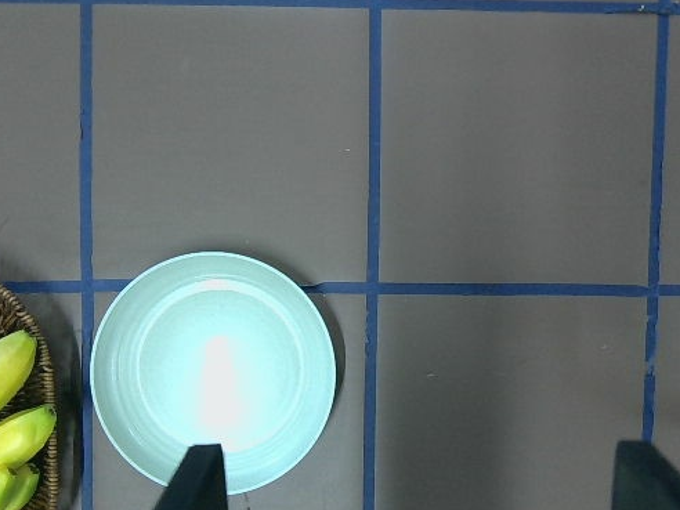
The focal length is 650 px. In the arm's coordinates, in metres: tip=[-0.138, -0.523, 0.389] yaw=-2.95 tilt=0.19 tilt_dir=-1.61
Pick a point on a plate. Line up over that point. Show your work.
Plate: pixel (212, 351)
Spot straight below the gripper: (377, 338)
Offset right in the picture ≈ -0.137 m
Offset up in the picture ≈ -0.008 m
Picture right, in the arm's axes = (cos(yaw), sin(yaw)) = (cos(-2.95), sin(-2.95)) = (-0.982, -0.190)
Picture up, in the arm's axes = (-sin(yaw), cos(yaw)) = (0.190, -0.982)
Move = offset right · picture right + offset up · picture up = -0.137 · (-0.982, -0.190) + (-0.008) · (0.190, -0.982) = (0.133, 0.034) m
New position = tip + move = (-0.138, -0.523) + (0.133, 0.034) = (-0.005, -0.489) m
Length of the move = √(0.133² + 0.034²) = 0.137 m
Lined up before the move (within 0.02 m)? 0.137 ≥ 0.02, so no
